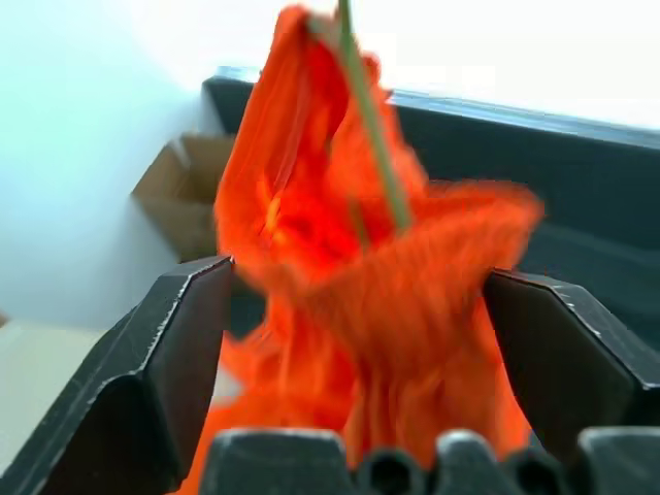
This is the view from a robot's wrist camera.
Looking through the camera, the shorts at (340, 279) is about 3.7 in away.
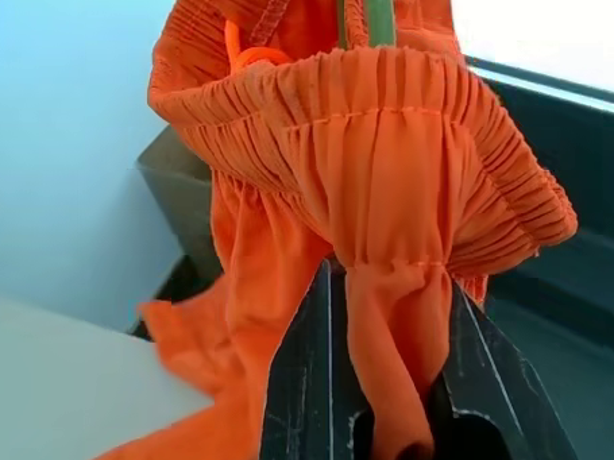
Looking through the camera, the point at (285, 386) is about 2.5 in away.
